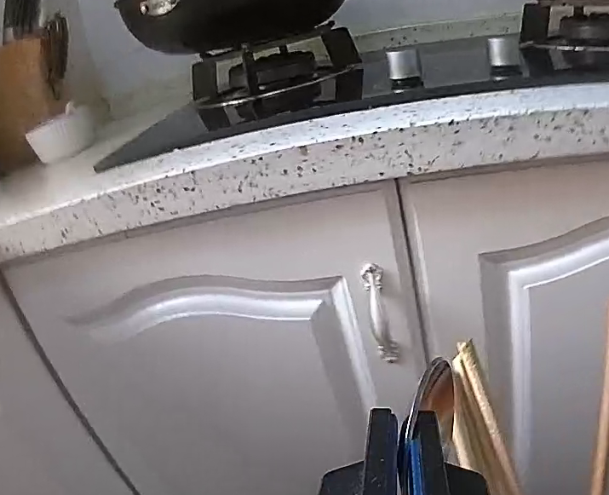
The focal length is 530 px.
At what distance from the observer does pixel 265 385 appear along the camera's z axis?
547 mm

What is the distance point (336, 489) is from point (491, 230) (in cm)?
37.1

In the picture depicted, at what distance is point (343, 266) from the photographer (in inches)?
18.27

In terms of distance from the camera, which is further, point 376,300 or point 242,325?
point 242,325

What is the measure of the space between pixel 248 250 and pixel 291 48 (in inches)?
14.82

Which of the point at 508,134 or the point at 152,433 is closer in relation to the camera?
the point at 508,134

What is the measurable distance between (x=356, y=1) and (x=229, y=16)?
40.7 cm

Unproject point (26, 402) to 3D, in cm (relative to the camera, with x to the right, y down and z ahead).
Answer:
(-33.5, 16.9, 54.0)

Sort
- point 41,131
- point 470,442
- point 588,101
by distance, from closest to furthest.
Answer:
1. point 470,442
2. point 588,101
3. point 41,131

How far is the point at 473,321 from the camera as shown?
0.474 m

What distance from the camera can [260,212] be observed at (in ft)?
1.478

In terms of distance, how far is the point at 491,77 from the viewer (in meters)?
0.437

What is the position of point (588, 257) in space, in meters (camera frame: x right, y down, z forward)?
(0.254, 0.005, 0.425)

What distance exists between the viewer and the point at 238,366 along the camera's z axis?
0.539 metres

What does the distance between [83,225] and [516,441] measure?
20.41 inches

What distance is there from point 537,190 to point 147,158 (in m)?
0.366

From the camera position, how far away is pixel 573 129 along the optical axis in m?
0.353

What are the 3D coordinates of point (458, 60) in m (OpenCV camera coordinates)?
(0.172, -0.223, 0.571)

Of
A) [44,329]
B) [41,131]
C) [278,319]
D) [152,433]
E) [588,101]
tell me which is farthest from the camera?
[41,131]

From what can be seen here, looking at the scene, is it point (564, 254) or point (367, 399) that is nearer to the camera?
point (564, 254)

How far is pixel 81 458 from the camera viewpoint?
60.9 cm

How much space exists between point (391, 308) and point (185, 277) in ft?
0.649

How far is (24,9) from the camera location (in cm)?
71.7
